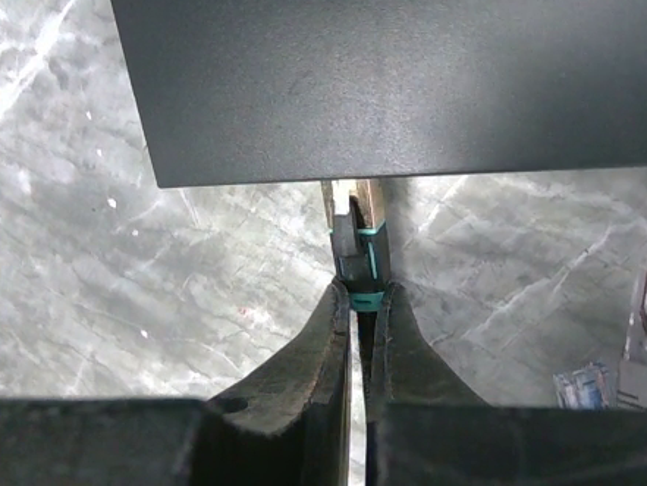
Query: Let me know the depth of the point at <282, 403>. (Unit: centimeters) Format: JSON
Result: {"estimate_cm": 7.7}
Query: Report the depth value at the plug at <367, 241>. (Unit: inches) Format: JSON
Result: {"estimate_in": 5.3}
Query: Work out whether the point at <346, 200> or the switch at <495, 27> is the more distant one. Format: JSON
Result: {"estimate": "point at <346, 200>"}
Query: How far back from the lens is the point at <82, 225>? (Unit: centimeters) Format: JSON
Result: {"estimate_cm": 18.8}
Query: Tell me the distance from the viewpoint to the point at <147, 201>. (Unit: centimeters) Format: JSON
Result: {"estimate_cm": 17.4}
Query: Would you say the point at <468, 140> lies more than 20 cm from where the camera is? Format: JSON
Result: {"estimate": false}
